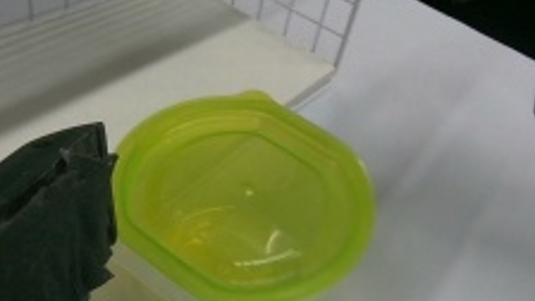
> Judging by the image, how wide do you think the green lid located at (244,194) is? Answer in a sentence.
From the image, the width of the green lid located at (244,194) is estimated at 10.0 cm.
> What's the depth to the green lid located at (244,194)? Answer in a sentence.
The estimated depth of the green lid located at (244,194) from the camera is 21.4 cm.
